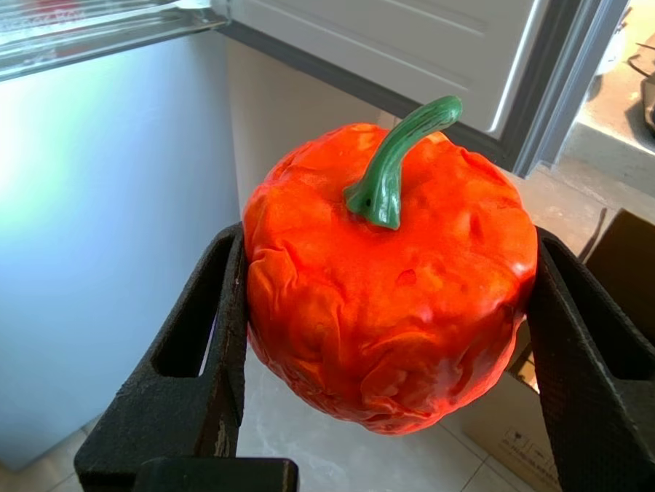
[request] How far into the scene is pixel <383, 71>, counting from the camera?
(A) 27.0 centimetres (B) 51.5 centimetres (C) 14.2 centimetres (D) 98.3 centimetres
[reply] B
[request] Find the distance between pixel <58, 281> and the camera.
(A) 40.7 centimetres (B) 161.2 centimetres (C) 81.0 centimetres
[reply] C
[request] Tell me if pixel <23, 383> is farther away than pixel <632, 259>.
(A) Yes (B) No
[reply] B
